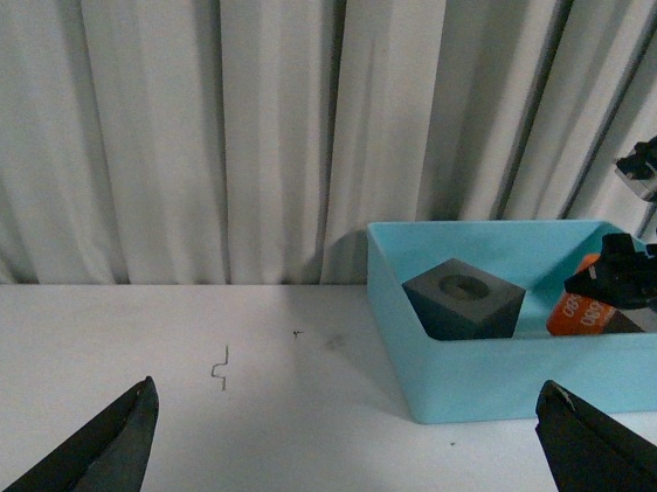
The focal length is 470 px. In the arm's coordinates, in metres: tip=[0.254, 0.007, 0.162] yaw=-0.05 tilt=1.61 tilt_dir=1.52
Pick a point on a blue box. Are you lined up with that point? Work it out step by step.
Blue box: at (484, 379)
Spot straight below the gripper: below the picture
Gap right in the picture ≈ 0.159 m
Gap up in the picture ≈ 0.232 m
Picture right, in the arm's axes = (cos(yaw), sin(yaw)) = (cos(-0.05), sin(-0.05)) = (0.999, -0.050)
Picture up, in the arm's axes = (-sin(yaw), cos(yaw)) = (0.050, 0.999)
Move = gap right * picture right + gap up * picture up = 0.159 * (0.999, -0.050) + 0.232 * (0.050, 0.999) = (0.170, 0.224) m
Target = tip + move = (0.254, 0.007) + (0.170, 0.224) = (0.424, 0.231) m
Distance to move = sqrt(0.170^2 + 0.224^2) = 0.281 m
Lined up (within 0.02 m)? 0.281 >= 0.02, so no
